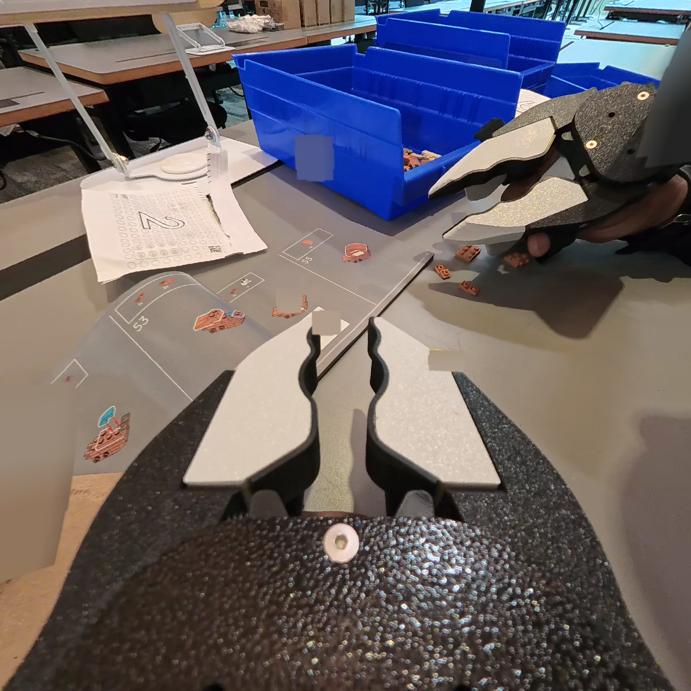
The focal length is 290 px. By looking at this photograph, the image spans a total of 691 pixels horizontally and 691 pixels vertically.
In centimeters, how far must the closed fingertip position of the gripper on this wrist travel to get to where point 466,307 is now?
14.6

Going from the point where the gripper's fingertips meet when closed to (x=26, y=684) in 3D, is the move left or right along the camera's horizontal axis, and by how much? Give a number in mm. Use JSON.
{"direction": "left", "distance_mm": 42}

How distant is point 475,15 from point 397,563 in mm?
927

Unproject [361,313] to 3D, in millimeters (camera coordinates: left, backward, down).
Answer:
(-13, -235, -26)

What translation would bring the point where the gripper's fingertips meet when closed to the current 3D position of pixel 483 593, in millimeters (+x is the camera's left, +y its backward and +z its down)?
(-21, 99, 48)

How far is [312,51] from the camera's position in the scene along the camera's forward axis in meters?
0.412

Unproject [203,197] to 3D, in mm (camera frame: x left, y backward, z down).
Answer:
(171, -349, -179)

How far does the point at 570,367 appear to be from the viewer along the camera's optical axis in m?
0.208

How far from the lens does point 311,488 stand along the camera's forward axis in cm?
15.9

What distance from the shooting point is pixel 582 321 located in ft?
0.771

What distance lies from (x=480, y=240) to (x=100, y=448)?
284 millimetres

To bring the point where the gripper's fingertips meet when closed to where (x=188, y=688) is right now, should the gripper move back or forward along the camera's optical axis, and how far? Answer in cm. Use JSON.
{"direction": "back", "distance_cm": 10.7}

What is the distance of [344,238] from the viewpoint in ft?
0.989

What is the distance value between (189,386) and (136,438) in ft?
0.138

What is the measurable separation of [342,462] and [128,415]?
0.420 ft

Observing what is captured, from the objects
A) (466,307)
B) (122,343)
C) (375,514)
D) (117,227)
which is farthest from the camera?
(117,227)

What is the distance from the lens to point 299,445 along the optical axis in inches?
2.74

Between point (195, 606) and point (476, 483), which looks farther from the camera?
point (476, 483)

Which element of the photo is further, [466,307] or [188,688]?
[466,307]

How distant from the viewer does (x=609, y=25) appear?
2.433 metres

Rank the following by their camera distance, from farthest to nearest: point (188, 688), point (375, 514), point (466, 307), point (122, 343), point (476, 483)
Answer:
point (466, 307) > point (122, 343) > point (375, 514) > point (476, 483) > point (188, 688)

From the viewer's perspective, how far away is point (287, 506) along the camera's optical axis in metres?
0.153

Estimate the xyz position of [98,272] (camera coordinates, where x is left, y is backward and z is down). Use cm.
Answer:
(20.2, -23.7, -5.9)

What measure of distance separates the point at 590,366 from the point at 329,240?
245 millimetres

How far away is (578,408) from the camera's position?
0.618 ft

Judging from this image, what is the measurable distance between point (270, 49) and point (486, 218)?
2021mm

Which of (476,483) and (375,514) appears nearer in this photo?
(476,483)
